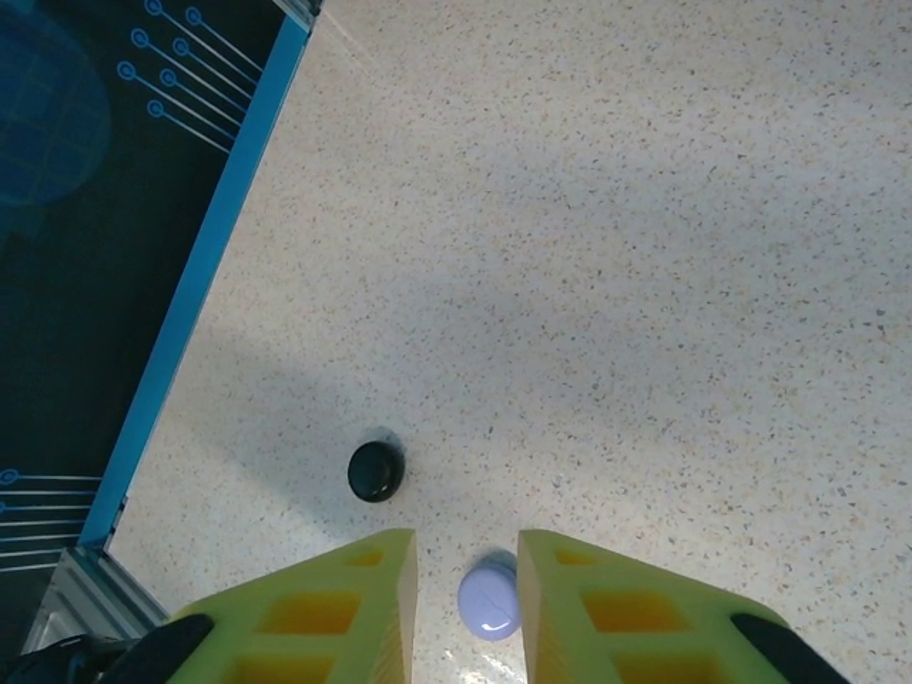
Relative to where the black round case near [376, 469] is in the frame, is the purple case near [492, 600] up or down?
Answer: down
Can you tell me if the black round case near [376, 469] is too wide for a gripper that opens to 30 millimeters? Yes or no?
Answer: Yes
